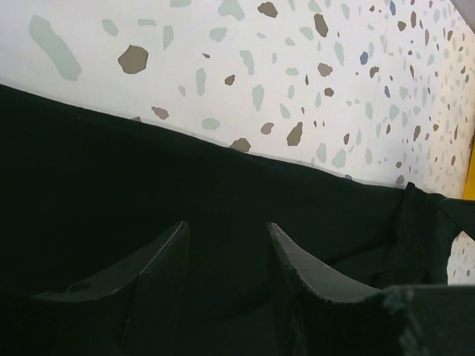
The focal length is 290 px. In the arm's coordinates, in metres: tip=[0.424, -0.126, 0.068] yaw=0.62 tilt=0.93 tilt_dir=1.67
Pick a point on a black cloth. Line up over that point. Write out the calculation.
Black cloth: pixel (93, 179)
Where the gripper would land: (186, 213)
Error right in the picture ~ -0.055 m
Error up in the picture ~ 0.023 m
Picture right, in the arm's axes = (cos(yaw), sin(yaw)) = (cos(0.62), sin(0.62)) = (0.814, 0.581)
Picture up, in the arm's axes = (-sin(yaw), cos(yaw)) = (-0.581, 0.814)
Move = error right * picture right + error up * picture up = -0.055 * (0.814, 0.581) + 0.023 * (-0.581, 0.814) = (-0.058, -0.013) m
Target = tip + move = (0.424, -0.126) + (-0.058, -0.013) = (0.366, -0.139) m
Distance to move = sqrt((-0.058)**2 + (-0.013)**2) = 0.059 m
Already lined up (within 0.02 m)? 0.059 >= 0.02, so no
